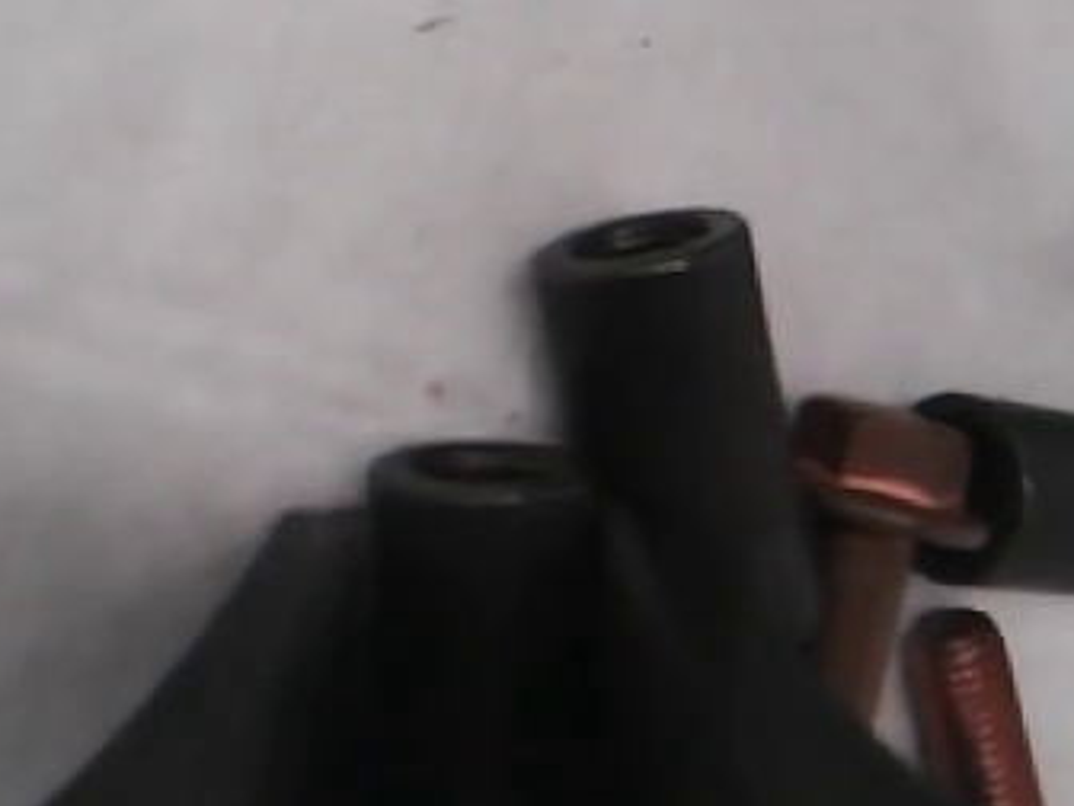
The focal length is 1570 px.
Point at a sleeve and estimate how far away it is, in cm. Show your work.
Position in the image: (474, 714)
Edges: (375, 692), (589, 692)
Span in pixels = 589 − 375 = 214 px
Physical span ≈ 1.4 cm
Distance = focal length × physical span / span in pixels = 1570 × 1.4 / 214 = 10.3 cm
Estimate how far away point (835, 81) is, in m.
0.144
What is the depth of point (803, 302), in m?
0.143
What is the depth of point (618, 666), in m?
0.103
